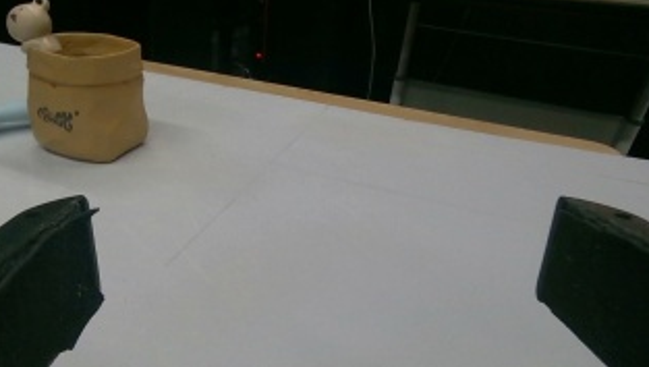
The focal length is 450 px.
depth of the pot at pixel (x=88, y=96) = 0.28 m
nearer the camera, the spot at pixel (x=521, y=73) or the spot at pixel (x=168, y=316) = the spot at pixel (x=168, y=316)
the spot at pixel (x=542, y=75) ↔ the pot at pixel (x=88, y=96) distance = 1.62 m
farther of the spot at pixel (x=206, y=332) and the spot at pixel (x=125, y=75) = the spot at pixel (x=125, y=75)
